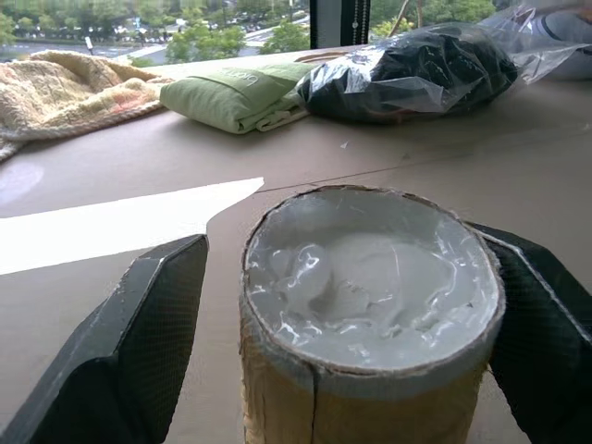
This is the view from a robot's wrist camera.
* **farther from viewpoint the surface at (x=398, y=338) vs the surface at (x=75, y=196):** The surface at (x=75, y=196)
* **further back: the surface at (x=188, y=276) or the surface at (x=527, y=44):** The surface at (x=527, y=44)
* **the surface at (x=289, y=400) camera range:** 0.065 m
* **distance camera to the surface at (x=466, y=116):** 0.345 m
* **the surface at (x=466, y=116) distance from the surface at (x=353, y=329):** 0.340 m
